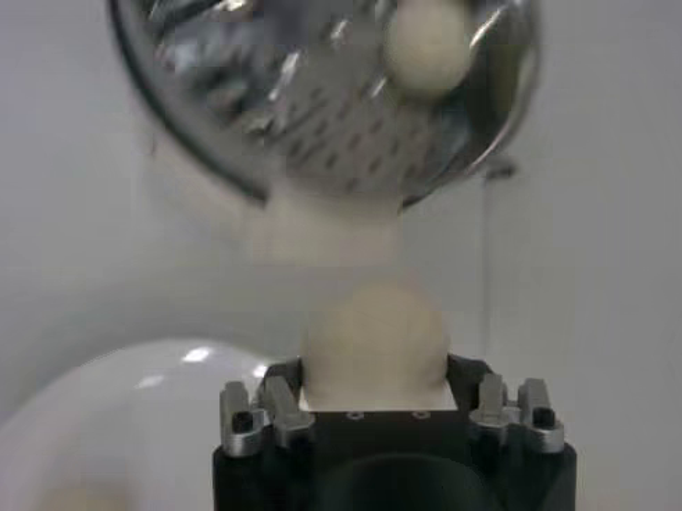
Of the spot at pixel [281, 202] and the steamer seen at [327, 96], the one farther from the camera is the steamer seen at [327, 96].
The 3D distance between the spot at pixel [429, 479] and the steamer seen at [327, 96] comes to 28.4 cm.
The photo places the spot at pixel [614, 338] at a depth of 39.8 cm.
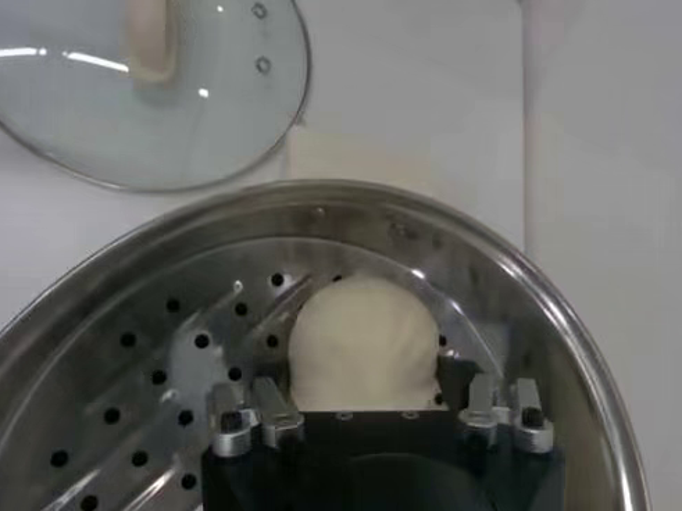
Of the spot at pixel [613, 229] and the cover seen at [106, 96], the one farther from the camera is the spot at pixel [613, 229].
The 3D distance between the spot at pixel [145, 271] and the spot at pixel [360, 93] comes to 32.5 cm.
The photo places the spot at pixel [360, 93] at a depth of 46.6 cm.
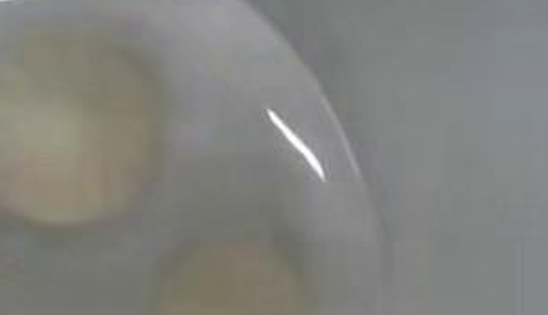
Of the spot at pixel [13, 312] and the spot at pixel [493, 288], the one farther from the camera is the spot at pixel [493, 288].
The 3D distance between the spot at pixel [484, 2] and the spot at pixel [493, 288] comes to 18.4 cm.
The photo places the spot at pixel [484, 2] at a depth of 41.0 cm.
